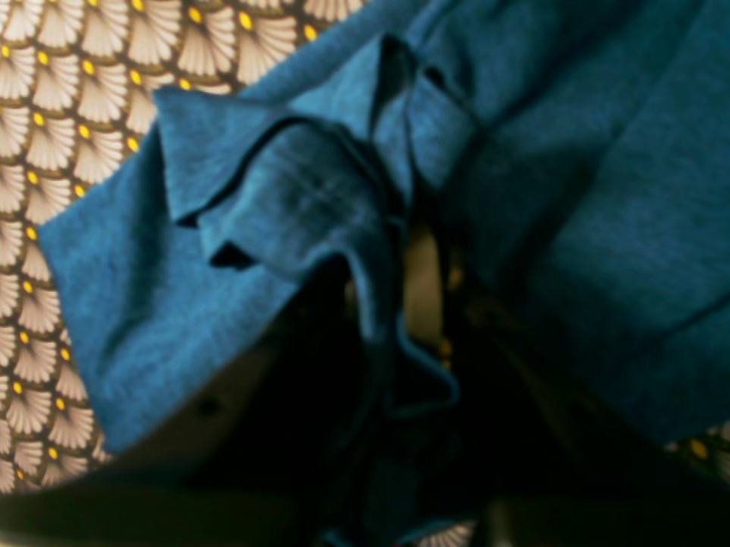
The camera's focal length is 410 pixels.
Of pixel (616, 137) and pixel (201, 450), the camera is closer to pixel (201, 450).
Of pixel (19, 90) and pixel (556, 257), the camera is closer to pixel (556, 257).
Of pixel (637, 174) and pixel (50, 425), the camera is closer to pixel (637, 174).
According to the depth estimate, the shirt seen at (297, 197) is 11 centimeters from the camera.
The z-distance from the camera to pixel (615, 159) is 12 centimeters.
